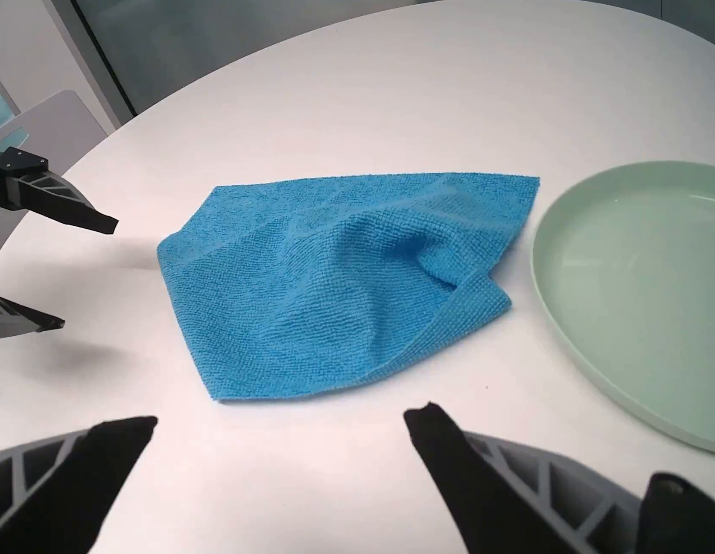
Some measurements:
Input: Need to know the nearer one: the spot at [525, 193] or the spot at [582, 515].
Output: the spot at [582, 515]
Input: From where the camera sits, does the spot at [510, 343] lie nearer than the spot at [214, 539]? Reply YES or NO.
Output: NO
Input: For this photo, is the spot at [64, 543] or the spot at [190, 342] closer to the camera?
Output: the spot at [64, 543]
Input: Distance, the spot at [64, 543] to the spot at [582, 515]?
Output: 95 mm
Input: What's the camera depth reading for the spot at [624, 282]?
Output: 219 mm
